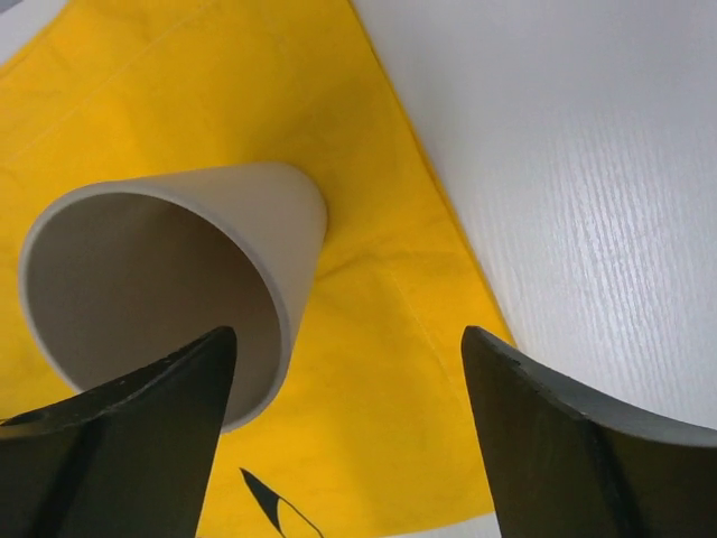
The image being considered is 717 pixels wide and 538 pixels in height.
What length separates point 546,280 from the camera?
22.7 cm

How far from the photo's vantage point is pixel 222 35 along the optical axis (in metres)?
0.228

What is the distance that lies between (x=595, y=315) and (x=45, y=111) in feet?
1.128

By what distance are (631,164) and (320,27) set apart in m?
0.162

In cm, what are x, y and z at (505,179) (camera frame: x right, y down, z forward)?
(7.3, -4.6, 21.7)

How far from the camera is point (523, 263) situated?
8.95 inches

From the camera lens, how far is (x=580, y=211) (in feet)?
0.698

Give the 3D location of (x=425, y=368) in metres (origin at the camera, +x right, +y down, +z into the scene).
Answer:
(0.039, 0.056, 0.259)

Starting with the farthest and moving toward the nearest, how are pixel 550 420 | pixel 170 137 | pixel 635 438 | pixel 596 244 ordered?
pixel 170 137
pixel 596 244
pixel 550 420
pixel 635 438

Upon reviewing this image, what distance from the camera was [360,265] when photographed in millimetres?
249

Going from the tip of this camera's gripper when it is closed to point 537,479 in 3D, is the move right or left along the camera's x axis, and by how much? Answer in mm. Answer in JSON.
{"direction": "right", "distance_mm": 41}

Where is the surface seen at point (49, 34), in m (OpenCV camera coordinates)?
(-0.180, -0.139, 0.253)

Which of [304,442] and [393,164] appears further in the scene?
[304,442]

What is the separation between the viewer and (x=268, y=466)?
0.316 m

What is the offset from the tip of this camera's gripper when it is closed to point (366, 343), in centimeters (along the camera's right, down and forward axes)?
(0.9, 2.2, 11.4)

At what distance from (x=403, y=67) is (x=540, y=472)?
188mm

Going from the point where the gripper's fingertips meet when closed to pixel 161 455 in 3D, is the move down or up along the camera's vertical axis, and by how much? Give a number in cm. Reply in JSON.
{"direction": "down", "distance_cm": 1.9}

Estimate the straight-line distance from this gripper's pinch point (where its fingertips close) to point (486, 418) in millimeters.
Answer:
52

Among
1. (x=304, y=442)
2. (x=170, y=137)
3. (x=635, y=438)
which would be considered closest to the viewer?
(x=635, y=438)

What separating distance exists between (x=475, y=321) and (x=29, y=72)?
30.5 cm

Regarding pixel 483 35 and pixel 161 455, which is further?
pixel 483 35

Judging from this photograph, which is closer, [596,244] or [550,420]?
[550,420]

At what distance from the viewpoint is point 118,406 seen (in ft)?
0.263

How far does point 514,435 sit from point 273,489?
0.885 ft

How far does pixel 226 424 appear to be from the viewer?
5.44 inches

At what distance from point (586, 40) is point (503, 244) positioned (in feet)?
0.322

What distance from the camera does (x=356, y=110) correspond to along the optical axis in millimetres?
223
